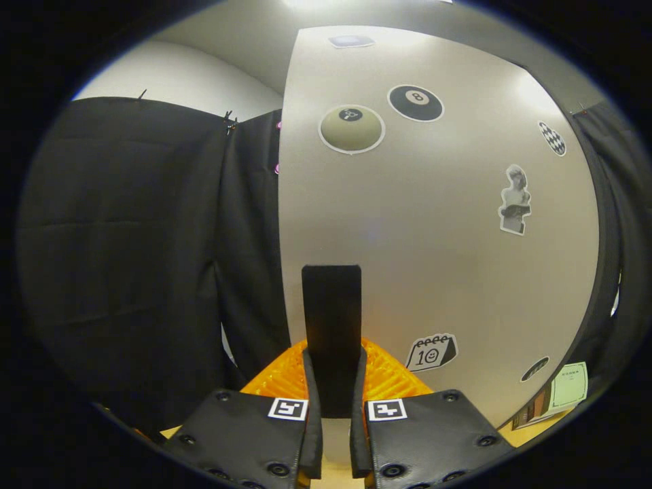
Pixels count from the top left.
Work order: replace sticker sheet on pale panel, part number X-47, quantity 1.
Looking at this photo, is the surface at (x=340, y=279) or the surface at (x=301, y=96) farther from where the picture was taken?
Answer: It's the surface at (x=301, y=96).
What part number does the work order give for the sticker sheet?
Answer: X-47
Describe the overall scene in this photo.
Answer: A gripper with black fingers and square printed markers reaches toward a dark upright object, with something ridged and orange behind it. Beyond it stands a large pale panel decorated with assorted stickers. Dark curtains hang on both sides, and a pale green item sits at the lower right.
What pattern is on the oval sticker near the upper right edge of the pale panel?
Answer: Checkered
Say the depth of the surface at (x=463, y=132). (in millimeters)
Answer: Somewhere near 128 mm.
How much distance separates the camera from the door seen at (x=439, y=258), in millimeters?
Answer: Roughly 138 mm from the viewpoint.
